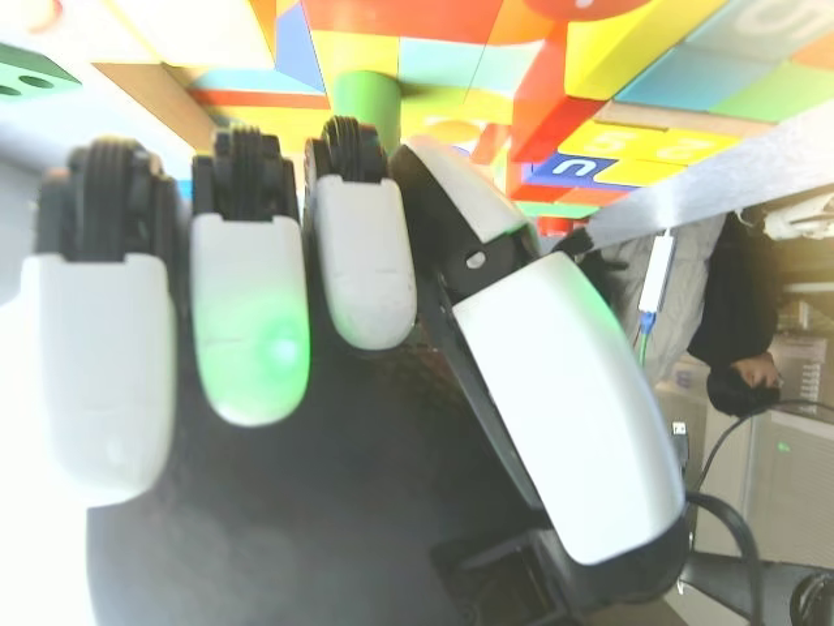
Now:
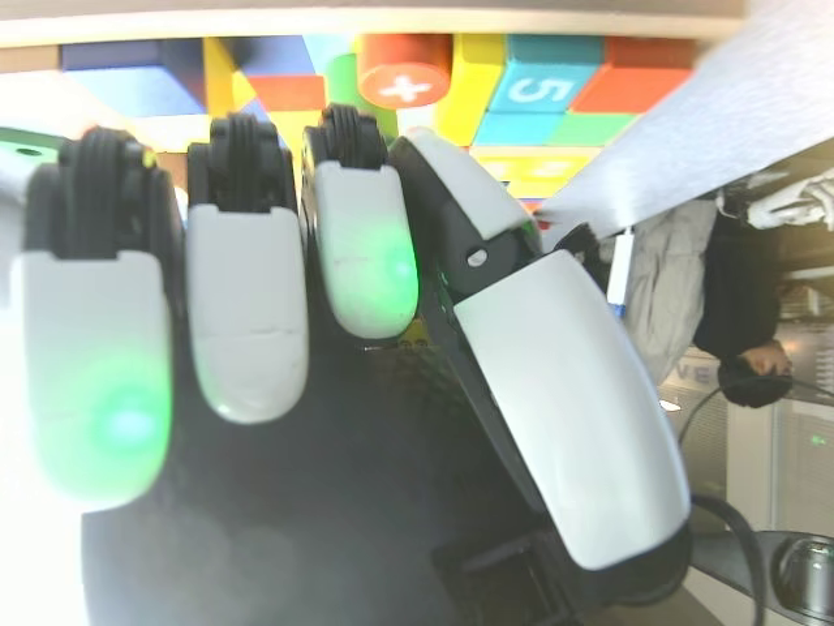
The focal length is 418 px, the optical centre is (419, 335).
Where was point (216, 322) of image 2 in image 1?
moved
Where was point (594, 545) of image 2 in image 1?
moved
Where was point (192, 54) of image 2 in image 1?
out of view
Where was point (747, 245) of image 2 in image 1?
[750, 254]
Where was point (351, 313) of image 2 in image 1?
moved
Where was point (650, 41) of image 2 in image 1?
out of view
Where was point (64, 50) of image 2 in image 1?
out of view
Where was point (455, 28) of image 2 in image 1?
out of view
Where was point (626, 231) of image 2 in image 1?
[665, 232]
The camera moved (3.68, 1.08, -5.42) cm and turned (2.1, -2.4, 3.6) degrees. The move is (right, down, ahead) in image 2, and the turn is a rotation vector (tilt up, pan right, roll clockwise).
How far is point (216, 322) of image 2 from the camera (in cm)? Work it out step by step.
Same point in image 1: it moved, so can't triangulate
Depth by eye: about 5.9 cm
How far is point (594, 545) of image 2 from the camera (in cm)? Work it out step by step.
Same point in image 1: it moved, so can't triangulate
Depth by eye: about 6.2 cm
